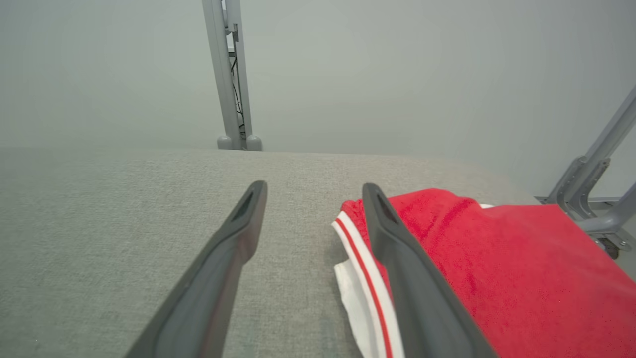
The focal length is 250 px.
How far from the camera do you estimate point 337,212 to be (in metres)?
0.252

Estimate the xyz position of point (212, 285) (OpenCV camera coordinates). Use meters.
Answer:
(-0.027, 0.029, 0.063)

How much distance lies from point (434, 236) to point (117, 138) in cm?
78.1

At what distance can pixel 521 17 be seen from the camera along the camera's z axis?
1.688ft

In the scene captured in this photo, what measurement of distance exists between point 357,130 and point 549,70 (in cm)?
49.2

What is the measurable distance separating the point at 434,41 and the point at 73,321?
2.305ft

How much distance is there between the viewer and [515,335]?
0.121 meters

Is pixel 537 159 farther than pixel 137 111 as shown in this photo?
Yes

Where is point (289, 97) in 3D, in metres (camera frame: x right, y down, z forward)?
(-0.067, -0.195, 0.602)

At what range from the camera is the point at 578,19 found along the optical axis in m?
0.513

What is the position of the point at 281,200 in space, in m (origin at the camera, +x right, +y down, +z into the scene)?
(-0.038, 0.026, 0.263)

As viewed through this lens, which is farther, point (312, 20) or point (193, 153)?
point (312, 20)

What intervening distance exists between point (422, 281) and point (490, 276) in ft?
0.372

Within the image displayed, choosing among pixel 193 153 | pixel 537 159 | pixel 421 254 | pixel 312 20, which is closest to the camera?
pixel 421 254

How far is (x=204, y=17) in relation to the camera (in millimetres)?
500

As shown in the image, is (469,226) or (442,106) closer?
(469,226)

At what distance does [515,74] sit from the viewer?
1.903ft

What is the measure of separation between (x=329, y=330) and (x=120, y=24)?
68.5 cm

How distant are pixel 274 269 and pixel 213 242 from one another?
0.423ft

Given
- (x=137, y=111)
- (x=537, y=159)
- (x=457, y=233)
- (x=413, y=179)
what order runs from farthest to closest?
(x=537, y=159) > (x=137, y=111) > (x=413, y=179) > (x=457, y=233)

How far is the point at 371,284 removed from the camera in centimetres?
15.0

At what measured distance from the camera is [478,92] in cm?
60.2

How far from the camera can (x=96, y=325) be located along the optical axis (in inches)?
5.89
